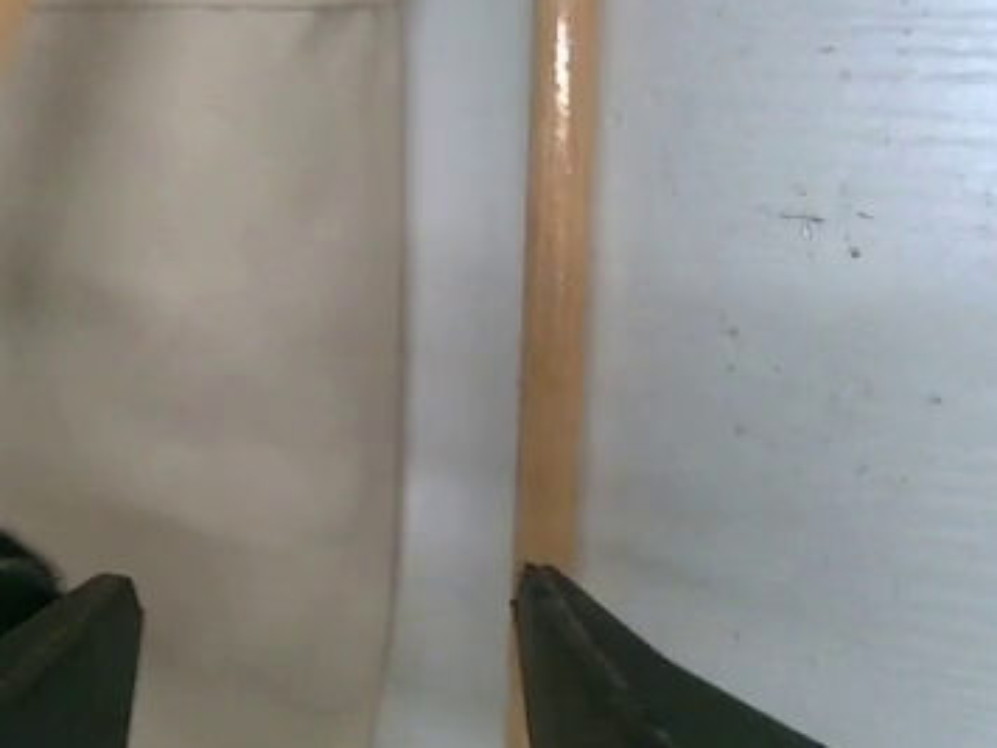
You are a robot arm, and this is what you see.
In this picture, the cloth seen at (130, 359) is left of the gripper or right?
=> Going by the photo, left.
Along the gripper's pointing direction, how far is the fingertip plane from the cloth in centimetres?
=> The cloth: 7.6 centimeters.
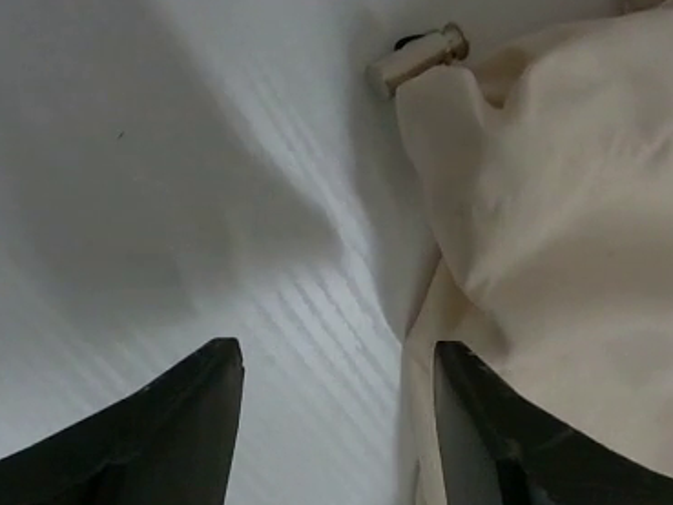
In this picture, the cloth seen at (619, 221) is left of the gripper or right?
=> Going by the photo, right.
Along the gripper's pointing direction, how far is the fingertip plane from the cloth in centimetres?
=> The cloth: 5.5 centimeters.
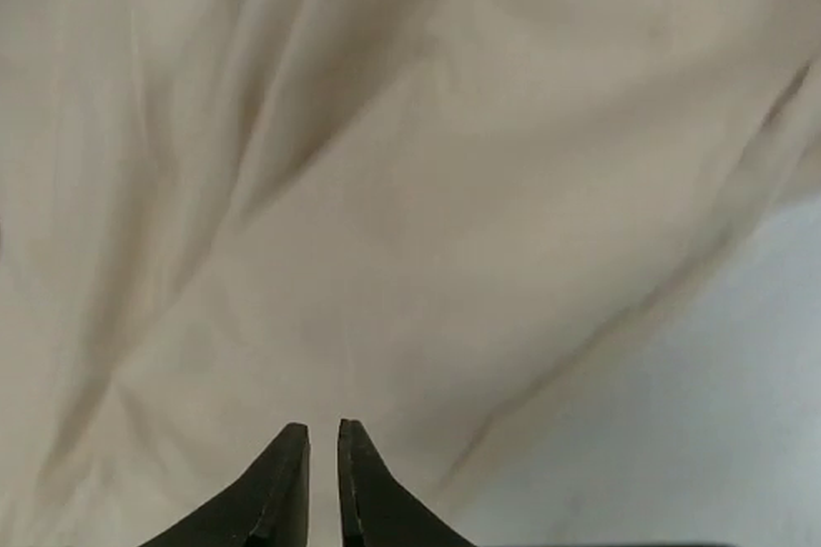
In this picture, the cloth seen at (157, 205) is left of the gripper or right?
=> Going by the photo, left.
Along the gripper's pointing direction, how far is the fingertip plane from the cloth in centimetres?
=> The cloth: 14.0 centimeters.
